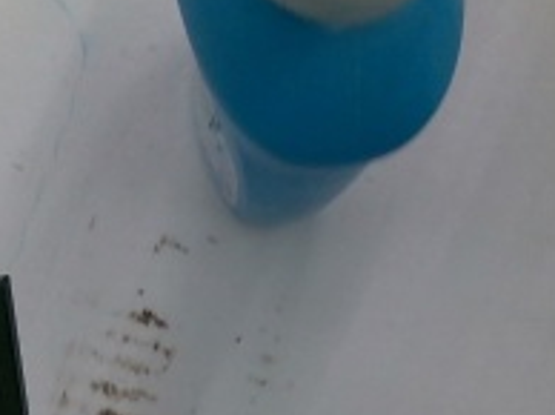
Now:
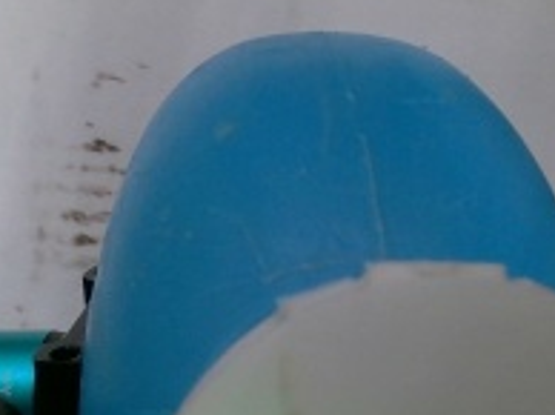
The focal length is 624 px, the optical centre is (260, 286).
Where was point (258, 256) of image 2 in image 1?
out of view
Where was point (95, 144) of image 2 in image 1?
[143, 314]
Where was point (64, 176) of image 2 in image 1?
[102, 342]
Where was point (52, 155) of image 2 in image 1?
[93, 317]
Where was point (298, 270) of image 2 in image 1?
out of view
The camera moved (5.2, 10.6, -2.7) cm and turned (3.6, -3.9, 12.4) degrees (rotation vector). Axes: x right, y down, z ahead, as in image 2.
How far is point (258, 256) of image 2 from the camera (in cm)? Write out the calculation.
Match in image 1: out of view, so can't triangulate
Estimated depth: about 8.4 cm
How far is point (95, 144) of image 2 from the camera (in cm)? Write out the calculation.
Match in image 1: (143, 314)
Lens distortion: small
Corrected for the turn = (143, 314) rotated by (-3.6, 3.9, -12.4) degrees = (198, 373)
Disparity in y = 373 - 144 = 229 px
Pixels from centre = 373 - 286 = 87 px
Depth = (focal length * move down - pixels from centre * move ahead) / disparity = (624 * 10.6 - 87 * (-2.7)) / 229 = (6614.4 - (-234.9)) / 229 = 6849.3 / 229 = 29.9 cm
